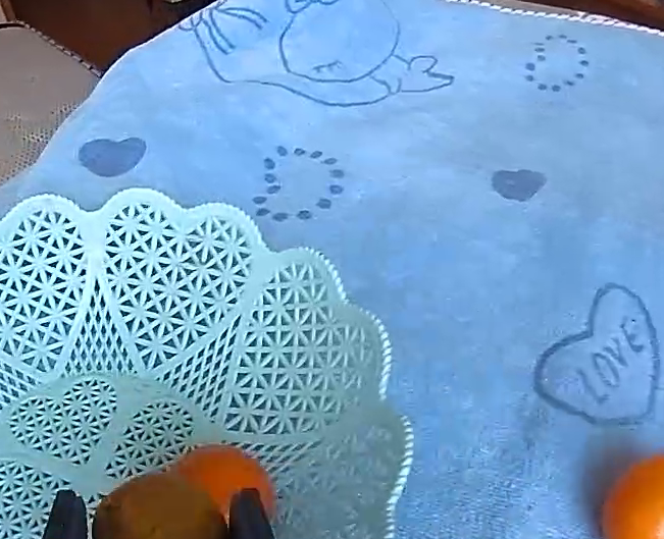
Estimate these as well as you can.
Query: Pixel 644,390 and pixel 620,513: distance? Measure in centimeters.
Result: 7.7
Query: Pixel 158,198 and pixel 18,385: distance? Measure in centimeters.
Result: 9.9
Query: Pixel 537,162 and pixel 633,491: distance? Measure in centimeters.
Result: 22.3
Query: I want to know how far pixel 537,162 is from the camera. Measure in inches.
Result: 14.2
